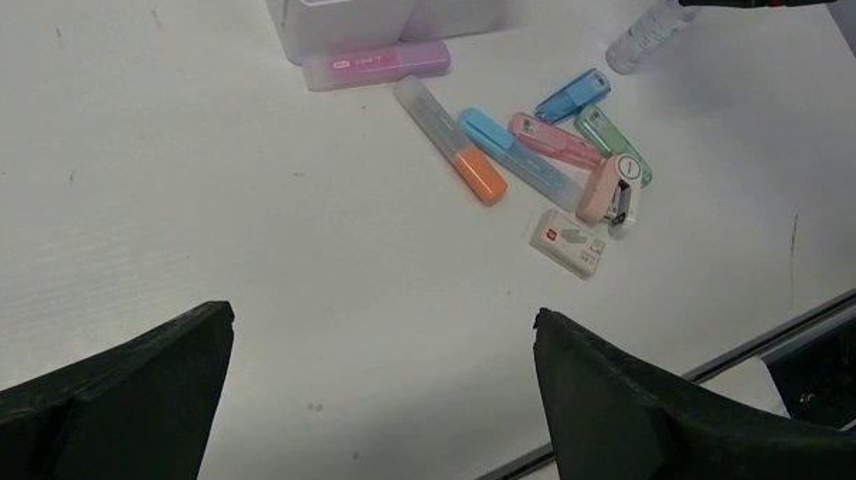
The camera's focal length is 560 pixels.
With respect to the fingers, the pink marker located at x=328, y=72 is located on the left.
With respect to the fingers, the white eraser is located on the right.
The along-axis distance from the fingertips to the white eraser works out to 0.20 metres.
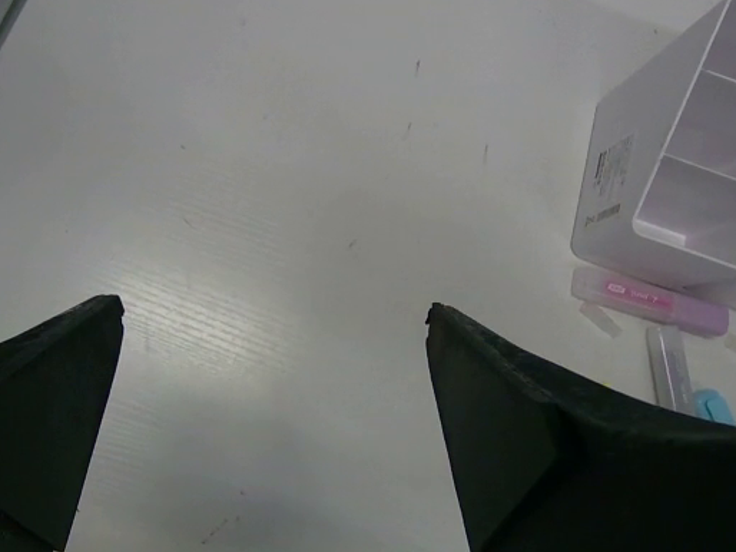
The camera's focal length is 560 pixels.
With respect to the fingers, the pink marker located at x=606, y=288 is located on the right.
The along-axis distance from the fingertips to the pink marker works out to 0.16 metres.
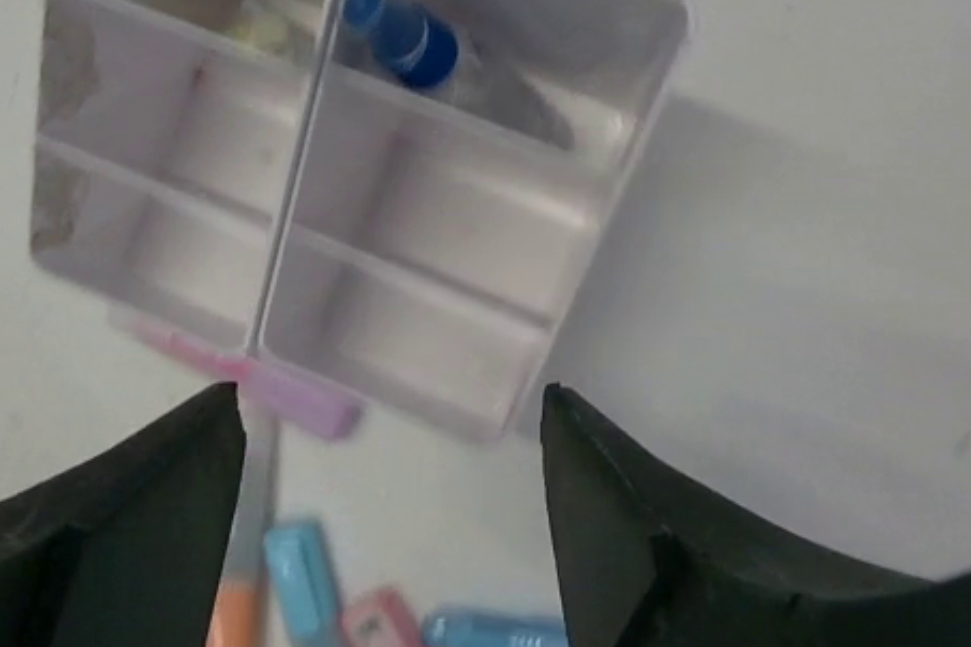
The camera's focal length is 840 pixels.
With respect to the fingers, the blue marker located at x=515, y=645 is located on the right.
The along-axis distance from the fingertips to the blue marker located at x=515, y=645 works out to 0.03 metres.
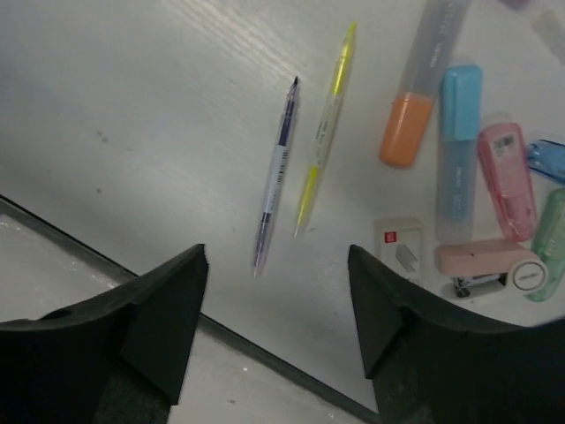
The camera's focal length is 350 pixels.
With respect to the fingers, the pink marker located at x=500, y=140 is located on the right.
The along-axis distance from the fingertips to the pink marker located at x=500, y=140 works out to 0.09 metres.
